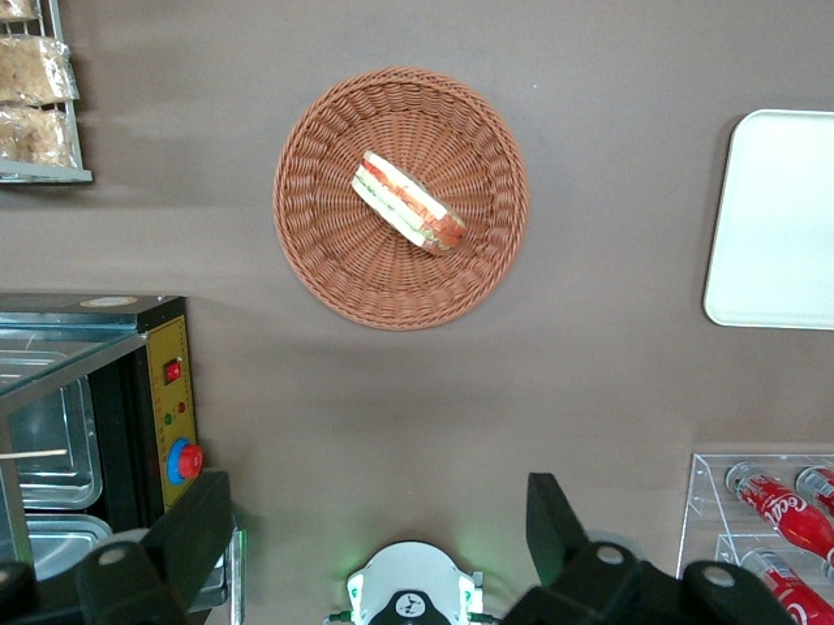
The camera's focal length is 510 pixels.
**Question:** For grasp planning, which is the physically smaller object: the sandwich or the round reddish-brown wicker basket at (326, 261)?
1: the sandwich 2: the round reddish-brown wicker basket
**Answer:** 1: the sandwich

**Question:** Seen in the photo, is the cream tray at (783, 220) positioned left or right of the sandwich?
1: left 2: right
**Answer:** 2: right

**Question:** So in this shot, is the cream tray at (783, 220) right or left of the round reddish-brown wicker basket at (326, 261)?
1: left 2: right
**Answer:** 2: right

